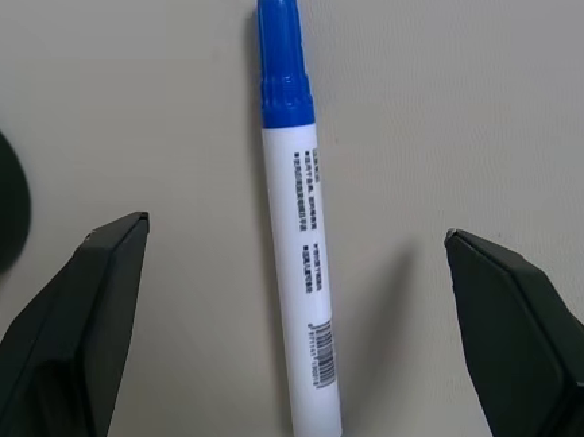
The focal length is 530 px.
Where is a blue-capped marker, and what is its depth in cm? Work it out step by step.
Position in the image: (301, 263)
Edges: (271, 228), (323, 223)
Size in pixels = sqrt((323 - 271)^2 + (228 - 223)^2) = 52 px
Actual size ≈ 1.4 cm
Depth = focal length * actual size / size in pixels = 530 * 1.4 / 52 = 14.3 cm
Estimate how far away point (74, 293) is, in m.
0.090
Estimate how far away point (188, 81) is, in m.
0.150
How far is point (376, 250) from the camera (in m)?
0.154
